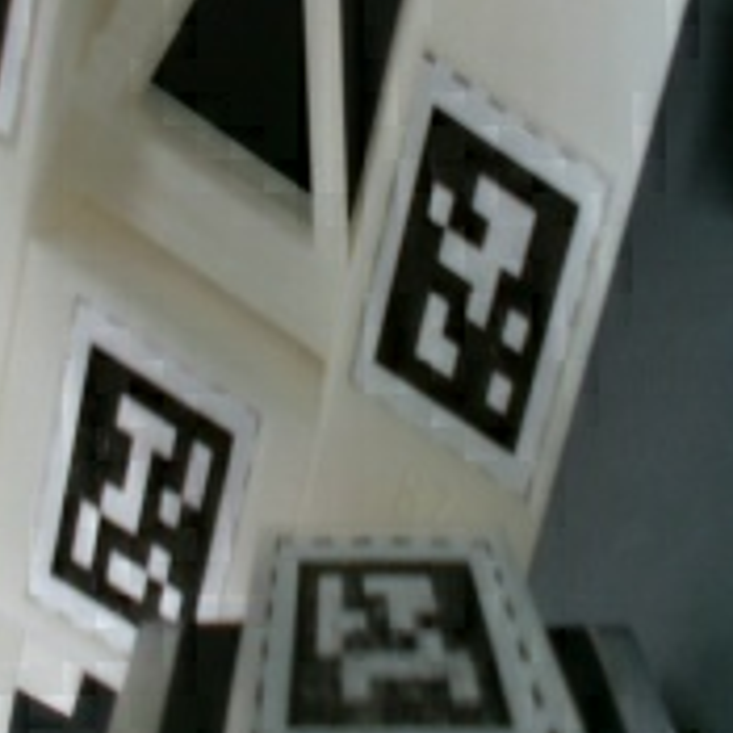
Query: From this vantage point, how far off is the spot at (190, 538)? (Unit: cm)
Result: 8.7 centimetres
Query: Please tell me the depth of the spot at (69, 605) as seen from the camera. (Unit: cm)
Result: 8.8 centimetres
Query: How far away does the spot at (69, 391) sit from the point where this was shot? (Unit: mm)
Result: 83 millimetres
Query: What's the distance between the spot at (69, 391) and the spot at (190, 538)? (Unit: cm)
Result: 1.9 centimetres
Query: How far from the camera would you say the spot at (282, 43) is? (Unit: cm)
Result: 17.5 centimetres
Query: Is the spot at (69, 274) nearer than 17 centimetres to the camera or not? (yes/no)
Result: Yes
